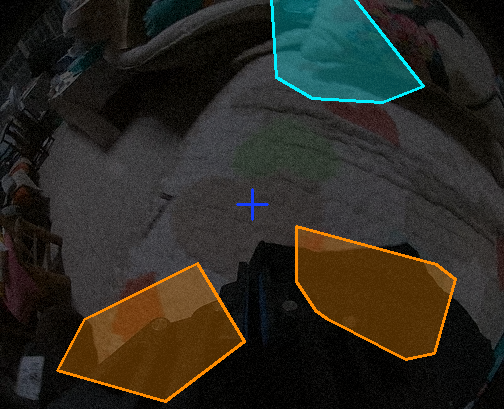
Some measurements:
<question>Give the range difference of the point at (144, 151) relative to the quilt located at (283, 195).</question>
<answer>0.547 m</answer>
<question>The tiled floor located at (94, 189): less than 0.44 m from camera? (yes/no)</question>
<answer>No</answer>
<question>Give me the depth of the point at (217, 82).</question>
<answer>0.777 m</answer>
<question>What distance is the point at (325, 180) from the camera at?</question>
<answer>0.157 m</answer>
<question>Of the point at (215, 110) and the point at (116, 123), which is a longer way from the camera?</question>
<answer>The point at (116, 123)</answer>
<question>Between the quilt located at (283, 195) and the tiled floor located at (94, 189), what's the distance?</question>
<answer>0.966 m</answer>
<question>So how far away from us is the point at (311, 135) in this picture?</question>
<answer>0.174 m</answer>
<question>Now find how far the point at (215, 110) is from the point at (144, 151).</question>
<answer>0.640 m</answer>
